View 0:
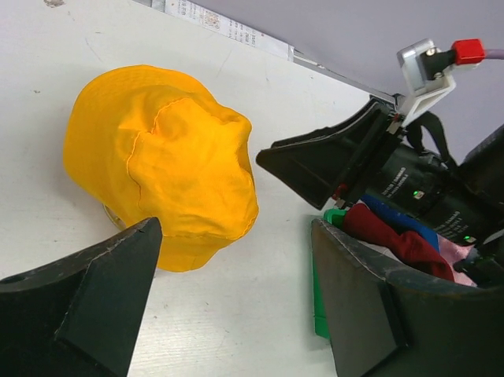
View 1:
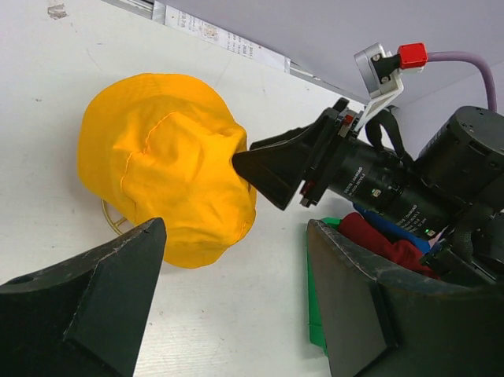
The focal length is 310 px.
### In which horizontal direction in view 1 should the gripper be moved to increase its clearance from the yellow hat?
Right

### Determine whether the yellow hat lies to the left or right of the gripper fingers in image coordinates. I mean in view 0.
Left

